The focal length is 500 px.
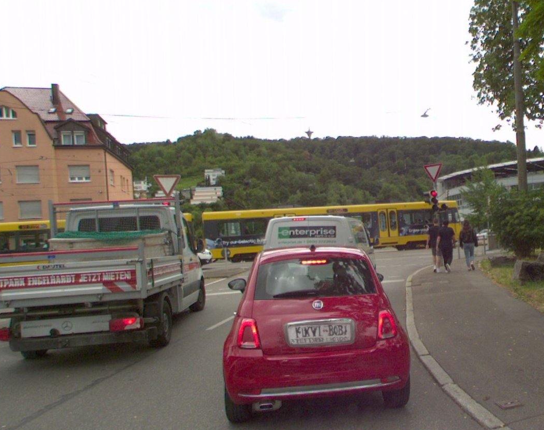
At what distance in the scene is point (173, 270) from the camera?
28.6 ft

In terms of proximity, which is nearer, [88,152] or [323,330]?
[323,330]

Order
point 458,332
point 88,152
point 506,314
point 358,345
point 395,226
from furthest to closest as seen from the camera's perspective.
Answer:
1. point 88,152
2. point 395,226
3. point 506,314
4. point 458,332
5. point 358,345

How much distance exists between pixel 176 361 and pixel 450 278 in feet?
28.6

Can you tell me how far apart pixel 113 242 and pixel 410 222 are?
1169 inches

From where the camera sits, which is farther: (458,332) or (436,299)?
(436,299)

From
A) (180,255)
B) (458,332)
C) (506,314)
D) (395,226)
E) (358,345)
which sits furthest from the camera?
(395,226)

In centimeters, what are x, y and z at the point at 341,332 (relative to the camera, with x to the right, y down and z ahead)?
(60, 96, 410)

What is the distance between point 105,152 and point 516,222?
149 feet

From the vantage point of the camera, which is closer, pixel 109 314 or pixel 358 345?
pixel 358 345

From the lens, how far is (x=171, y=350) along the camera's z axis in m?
7.60

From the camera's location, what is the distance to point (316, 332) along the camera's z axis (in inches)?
165

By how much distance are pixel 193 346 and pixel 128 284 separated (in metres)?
1.57

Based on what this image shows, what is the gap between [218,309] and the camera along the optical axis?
11674mm

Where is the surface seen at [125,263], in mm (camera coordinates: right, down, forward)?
(-2262, 798, 8970)

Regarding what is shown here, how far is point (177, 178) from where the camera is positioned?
728 inches

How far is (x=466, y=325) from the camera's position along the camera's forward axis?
7.18 meters

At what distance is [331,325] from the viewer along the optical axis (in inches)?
163

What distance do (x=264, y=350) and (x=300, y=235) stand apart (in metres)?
5.39

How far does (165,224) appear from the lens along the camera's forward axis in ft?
32.2

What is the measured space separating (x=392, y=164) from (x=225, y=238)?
1287cm

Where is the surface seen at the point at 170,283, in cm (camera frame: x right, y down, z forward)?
(-152, 110, 858)

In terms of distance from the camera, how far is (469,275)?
530 inches
